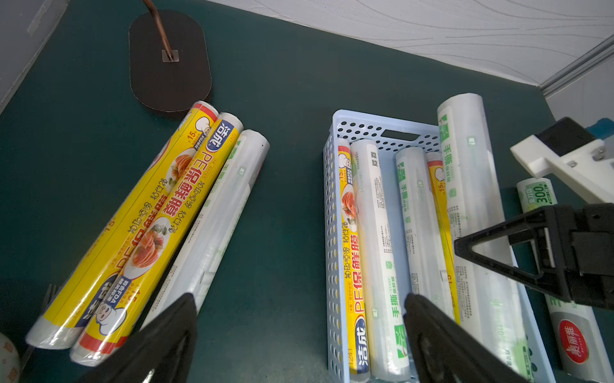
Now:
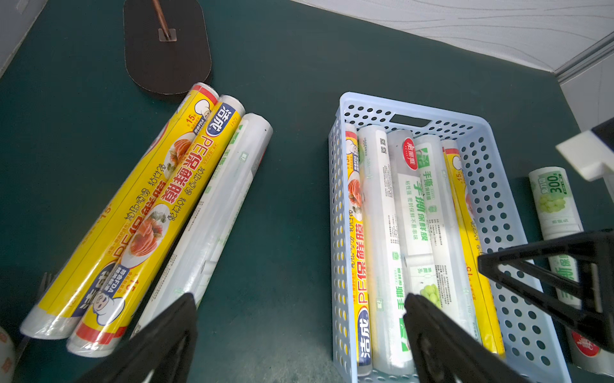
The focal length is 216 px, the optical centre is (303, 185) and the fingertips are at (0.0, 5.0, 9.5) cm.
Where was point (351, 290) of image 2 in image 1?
[344, 299]
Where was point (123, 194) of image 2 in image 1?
[127, 207]
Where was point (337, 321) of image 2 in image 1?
[332, 330]
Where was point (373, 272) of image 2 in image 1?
[368, 281]
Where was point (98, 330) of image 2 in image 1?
[100, 339]
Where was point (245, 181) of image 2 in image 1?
[243, 194]
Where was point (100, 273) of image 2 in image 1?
[103, 284]
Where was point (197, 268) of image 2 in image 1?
[196, 278]
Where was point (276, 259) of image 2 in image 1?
[272, 269]
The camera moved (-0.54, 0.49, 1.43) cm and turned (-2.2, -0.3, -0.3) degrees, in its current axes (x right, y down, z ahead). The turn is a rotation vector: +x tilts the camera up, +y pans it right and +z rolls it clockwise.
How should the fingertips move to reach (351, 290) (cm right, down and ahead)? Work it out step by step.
In image 1: (344, 299)
Lens distortion: small
Corrected for the turn = (344, 299) rotated by (2.2, 0.3, 0.3) degrees = (344, 289)
Disparity in x = 344 - 351 = -7 px, too small to triangulate
Depth by eye ≈ 22.0 cm
Right of the camera ≈ 4.9 cm
Down from the camera ≈ 10.1 cm
Offset = (right, down, depth) - fingertips = (4.9, 10.1, 22.0) - (0.0, 5.0, 9.5) = (4.9, 5.1, 12.5) cm
Between the fingers? no
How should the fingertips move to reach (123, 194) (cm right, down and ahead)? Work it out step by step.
In image 1: (127, 207)
Lens distortion: small
Corrected for the turn = (127, 207) rotated by (2.2, 0.3, 0.3) degrees = (129, 198)
Disparity in x = 129 - 123 = 6 px, too small to triangulate
Depth by eye ≈ 24.2 cm
Right of the camera = (x - centre x) × depth / focal length = (123 - 303) × 24.2 / 216 = -20.2 cm
Down from the camera = (y - centre y) × depth / focal length = (194 - 185) × 24.2 / 216 = 1.0 cm
Offset = (right, down, depth) - fingertips = (-20.2, 1.0, 24.2) - (0.0, 5.0, 9.5) = (-20.2, -4.0, 14.7) cm
Between the fingers? no
